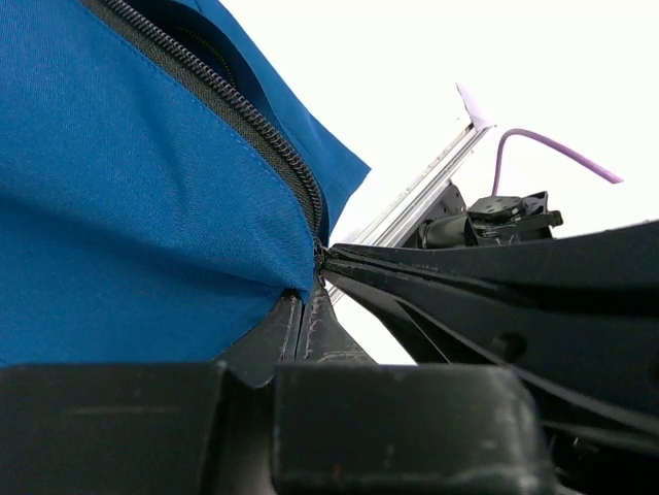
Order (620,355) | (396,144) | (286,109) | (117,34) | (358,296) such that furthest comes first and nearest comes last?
(396,144) > (286,109) > (358,296) > (117,34) > (620,355)

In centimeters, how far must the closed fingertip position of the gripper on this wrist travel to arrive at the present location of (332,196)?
22.4

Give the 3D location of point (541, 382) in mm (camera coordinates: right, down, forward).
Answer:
(51, 31, 94)

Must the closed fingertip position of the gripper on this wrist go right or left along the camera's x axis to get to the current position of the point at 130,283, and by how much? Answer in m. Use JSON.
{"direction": "left", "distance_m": 0.064}

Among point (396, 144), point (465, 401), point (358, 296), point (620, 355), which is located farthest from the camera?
point (396, 144)

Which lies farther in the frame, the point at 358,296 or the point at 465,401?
the point at 358,296

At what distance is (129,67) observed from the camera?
0.368 feet

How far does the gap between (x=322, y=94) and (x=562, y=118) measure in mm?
393

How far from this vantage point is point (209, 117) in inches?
4.58

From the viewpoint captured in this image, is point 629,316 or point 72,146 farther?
point 72,146

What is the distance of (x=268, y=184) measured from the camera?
124 millimetres

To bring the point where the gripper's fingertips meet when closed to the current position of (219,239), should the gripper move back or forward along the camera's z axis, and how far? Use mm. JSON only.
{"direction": "back", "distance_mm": 26}

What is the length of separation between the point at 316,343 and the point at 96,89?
9.3 cm

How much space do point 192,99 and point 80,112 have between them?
0.103 ft

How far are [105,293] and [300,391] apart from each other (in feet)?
0.452

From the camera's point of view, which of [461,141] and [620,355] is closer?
[620,355]

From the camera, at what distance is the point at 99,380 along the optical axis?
0.034 metres

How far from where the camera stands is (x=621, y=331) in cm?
8.5

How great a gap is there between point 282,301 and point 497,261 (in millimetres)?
65

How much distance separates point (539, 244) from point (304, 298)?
7.1 cm

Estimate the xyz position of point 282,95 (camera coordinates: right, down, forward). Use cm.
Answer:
(-3.2, -12.9, 33.3)

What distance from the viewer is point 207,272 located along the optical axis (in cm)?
14.1

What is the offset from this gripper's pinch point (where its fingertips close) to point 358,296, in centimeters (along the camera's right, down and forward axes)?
(2.0, 0.1, 0.8)

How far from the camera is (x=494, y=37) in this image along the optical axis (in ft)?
1.830

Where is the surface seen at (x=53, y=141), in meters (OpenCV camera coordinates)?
(-0.077, -0.031, 0.114)

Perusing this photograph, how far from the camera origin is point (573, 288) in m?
0.100

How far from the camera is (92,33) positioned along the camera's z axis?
10.9cm
